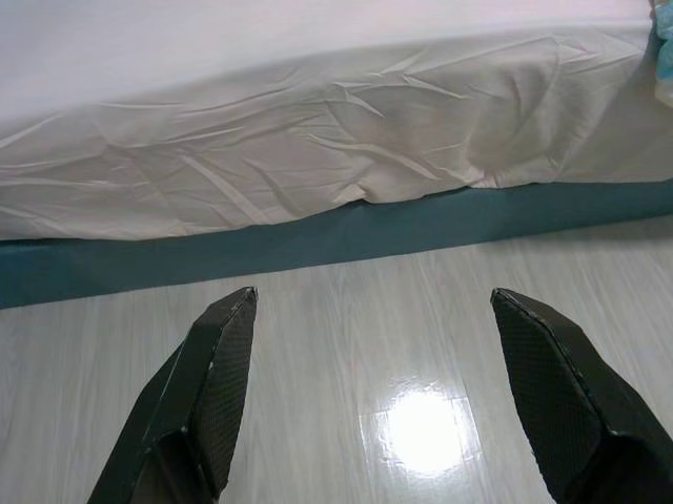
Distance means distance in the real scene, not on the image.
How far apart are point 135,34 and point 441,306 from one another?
62.7cm

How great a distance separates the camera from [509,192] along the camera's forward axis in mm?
675

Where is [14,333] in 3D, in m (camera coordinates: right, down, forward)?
(-0.588, 0.152, 0.771)

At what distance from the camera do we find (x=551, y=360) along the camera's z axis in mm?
82

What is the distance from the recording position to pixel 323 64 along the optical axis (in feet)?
1.461

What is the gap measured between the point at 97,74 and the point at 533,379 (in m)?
0.530

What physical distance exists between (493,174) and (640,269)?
445mm

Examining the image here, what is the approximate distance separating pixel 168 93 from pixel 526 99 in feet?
1.315

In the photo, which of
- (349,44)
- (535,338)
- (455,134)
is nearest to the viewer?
(535,338)

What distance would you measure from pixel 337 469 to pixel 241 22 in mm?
637

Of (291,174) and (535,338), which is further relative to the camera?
(291,174)

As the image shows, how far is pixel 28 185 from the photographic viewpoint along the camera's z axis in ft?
1.644

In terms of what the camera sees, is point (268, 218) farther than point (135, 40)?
Yes

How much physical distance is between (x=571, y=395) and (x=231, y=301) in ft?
0.230

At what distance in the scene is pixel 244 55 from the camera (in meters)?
0.454

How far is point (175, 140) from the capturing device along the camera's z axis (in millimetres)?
478

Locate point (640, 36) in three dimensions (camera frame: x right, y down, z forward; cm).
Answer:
(33.1, -23.5, 47.6)

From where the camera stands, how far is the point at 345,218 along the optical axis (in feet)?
2.195

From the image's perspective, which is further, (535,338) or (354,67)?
(354,67)

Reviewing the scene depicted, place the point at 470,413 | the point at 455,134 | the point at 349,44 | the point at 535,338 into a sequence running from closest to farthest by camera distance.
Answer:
the point at 535,338
the point at 349,44
the point at 455,134
the point at 470,413

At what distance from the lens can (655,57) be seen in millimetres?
484

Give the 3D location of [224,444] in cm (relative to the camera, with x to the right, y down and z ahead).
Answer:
(-2.2, 3.7, 8.1)

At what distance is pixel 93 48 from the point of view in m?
0.486
